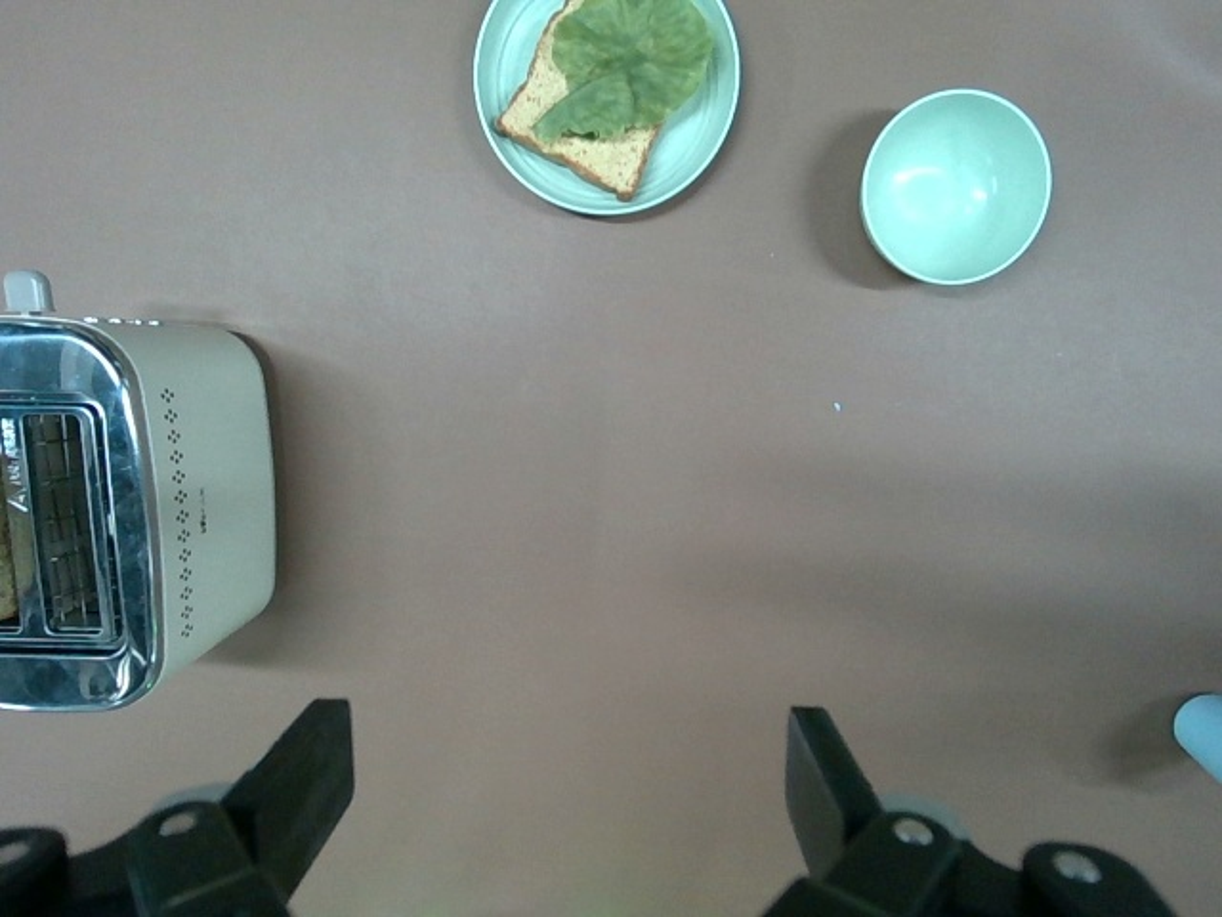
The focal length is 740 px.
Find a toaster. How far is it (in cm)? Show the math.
Pixel: (138, 501)
Edges: (137, 319), (137, 698)
Size in the image = 698 - 319 = 379 px
Physical size ≈ 25.3 cm
Depth = focal length · physical size / size in the image = 740 · 25.3 / 379 = 49.4 cm
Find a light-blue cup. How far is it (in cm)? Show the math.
Pixel: (957, 182)
Edges: (956, 90), (956, 283)
Size in the image = 283 - 90 = 193 px
Physical size ≈ 13.5 cm
Depth = focal length · physical size / size in the image = 740 · 13.5 / 193 = 51.8 cm
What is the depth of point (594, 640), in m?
0.641
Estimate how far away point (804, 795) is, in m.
0.136
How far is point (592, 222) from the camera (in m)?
0.587
